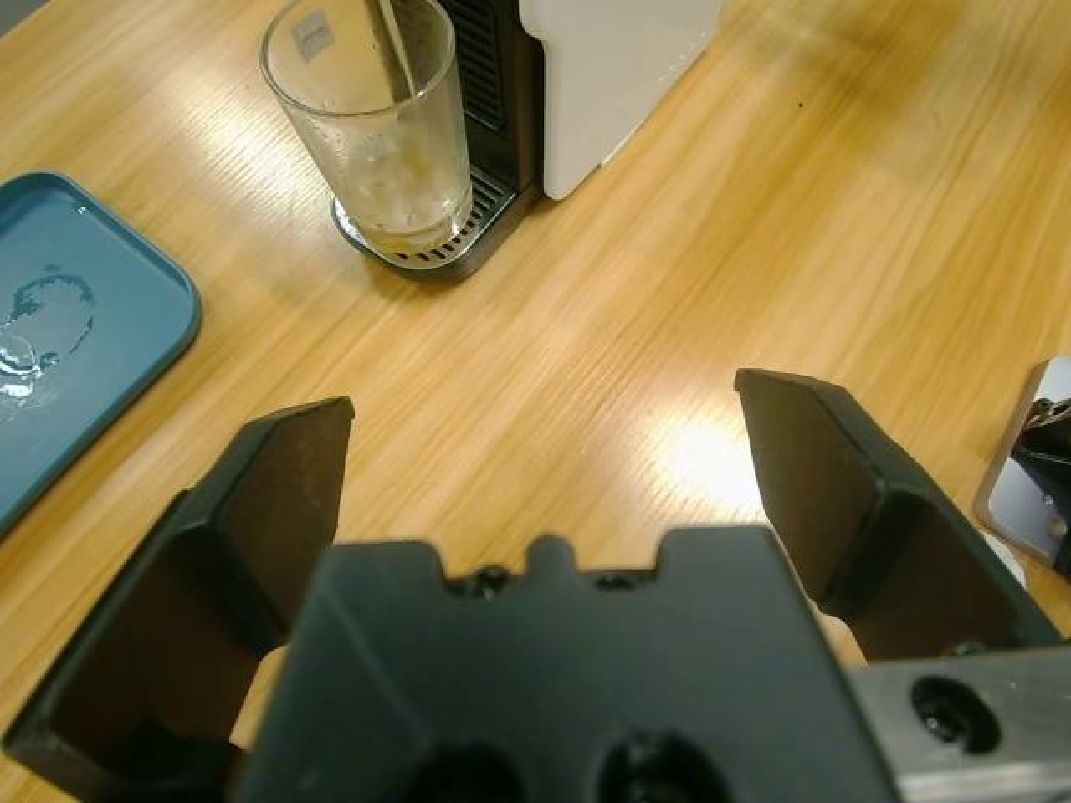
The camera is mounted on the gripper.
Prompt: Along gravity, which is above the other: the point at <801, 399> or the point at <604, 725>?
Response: point at <604, 725>

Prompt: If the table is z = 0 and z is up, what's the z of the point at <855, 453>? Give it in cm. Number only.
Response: 17.0

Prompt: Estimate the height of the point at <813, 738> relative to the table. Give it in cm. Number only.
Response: 20.0

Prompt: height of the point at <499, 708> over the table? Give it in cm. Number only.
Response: 19.8

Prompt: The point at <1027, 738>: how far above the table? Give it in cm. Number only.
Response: 19.8

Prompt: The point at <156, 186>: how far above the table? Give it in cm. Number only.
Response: 0.0

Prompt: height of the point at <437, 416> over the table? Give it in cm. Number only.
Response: 0.0

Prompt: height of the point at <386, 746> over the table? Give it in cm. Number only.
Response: 19.9

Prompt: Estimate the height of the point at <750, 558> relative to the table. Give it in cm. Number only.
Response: 19.0

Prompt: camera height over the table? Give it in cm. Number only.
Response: 24.6

